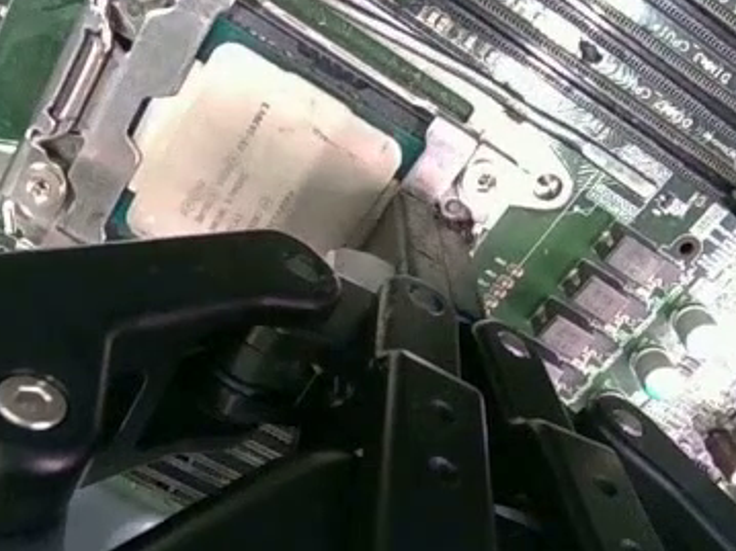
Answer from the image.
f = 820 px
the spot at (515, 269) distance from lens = 167 mm.
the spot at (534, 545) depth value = 92 mm.
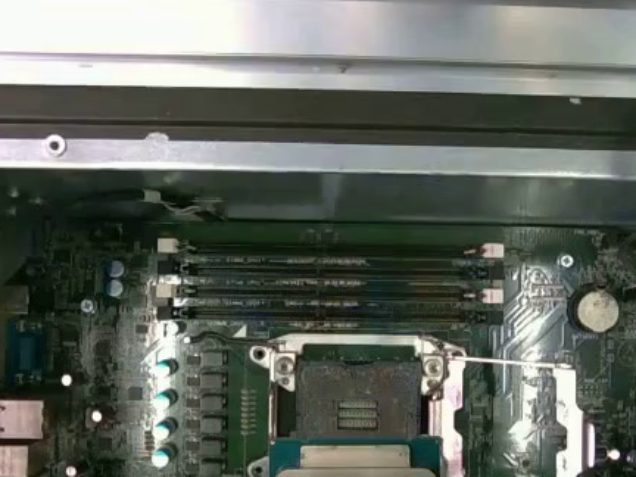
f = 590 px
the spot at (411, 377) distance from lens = 271 mm.
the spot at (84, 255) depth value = 281 mm.
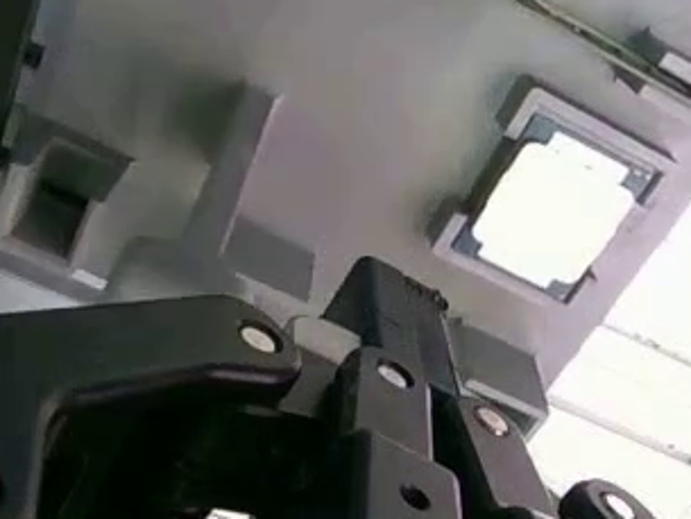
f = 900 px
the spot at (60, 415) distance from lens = 87 mm.
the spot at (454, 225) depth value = 309 mm.
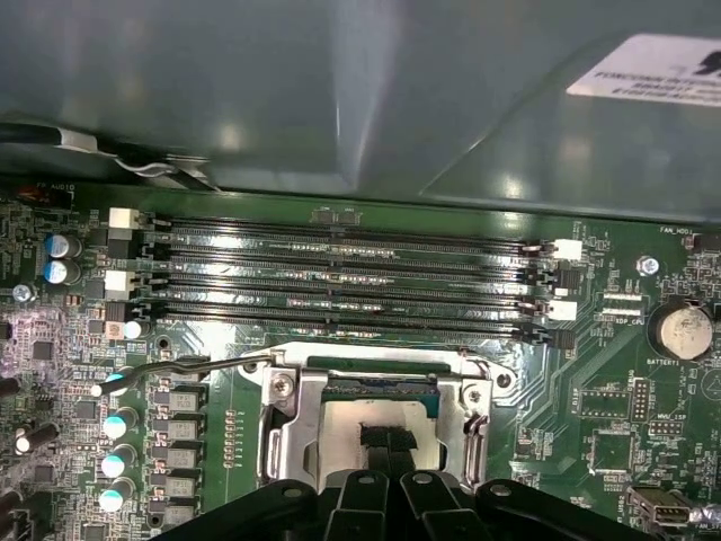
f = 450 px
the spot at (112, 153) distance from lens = 126 mm.
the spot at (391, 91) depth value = 68 mm.
